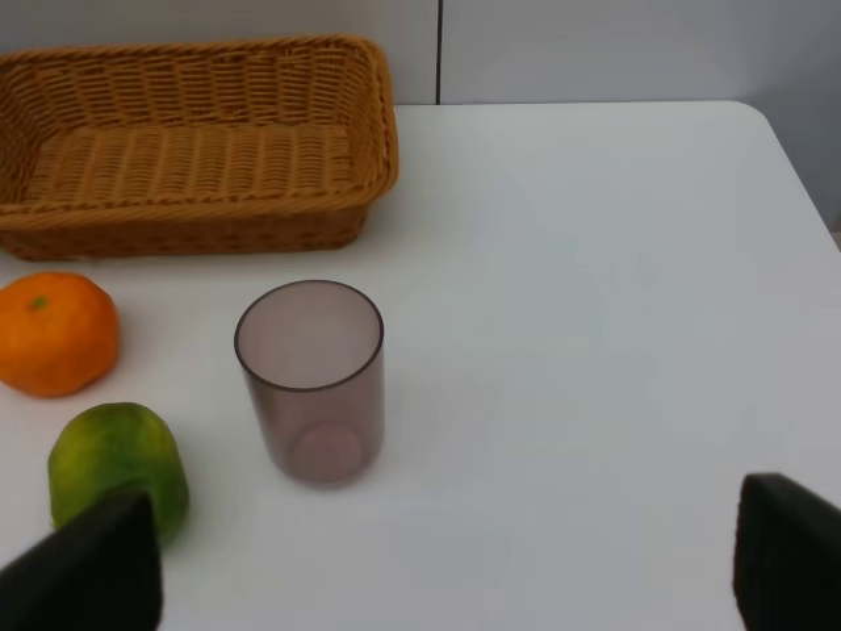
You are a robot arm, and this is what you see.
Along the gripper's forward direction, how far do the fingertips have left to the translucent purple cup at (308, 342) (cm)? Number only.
27.4

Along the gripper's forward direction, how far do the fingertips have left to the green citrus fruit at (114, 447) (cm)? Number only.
22.4

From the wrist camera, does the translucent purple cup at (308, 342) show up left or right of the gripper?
left

